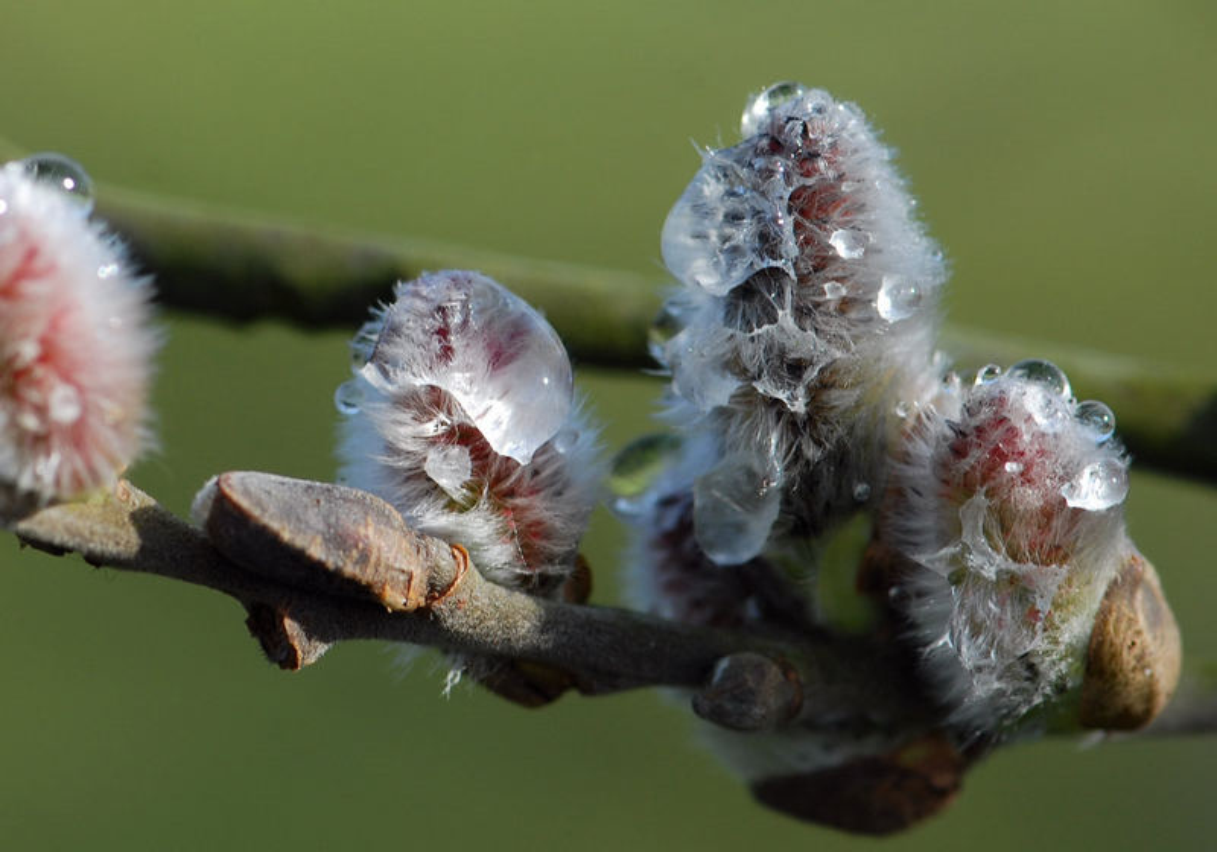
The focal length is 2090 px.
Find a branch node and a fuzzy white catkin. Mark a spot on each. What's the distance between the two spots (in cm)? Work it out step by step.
Branch node: pixel (750, 693), depth ≈ 8.8 cm
Fuzzy white catkin: pixel (796, 317), depth ≈ 8.3 cm
Difference in the image plane ≈ 1.6 cm
Depth difference = 8.8 - 8.3 = 0.5 cm
Total distance = sqrt(difference in the image plane^2 + depth difference^2) = sqrt(1.6^2 + 0.5^2) = 1.7 cm
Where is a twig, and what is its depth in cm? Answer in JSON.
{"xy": [438, 603], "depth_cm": 8.0}
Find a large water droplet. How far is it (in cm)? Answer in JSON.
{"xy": [481, 358], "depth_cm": 7.9}
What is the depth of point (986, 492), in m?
0.083
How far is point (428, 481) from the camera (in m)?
0.082
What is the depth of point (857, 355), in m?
0.084
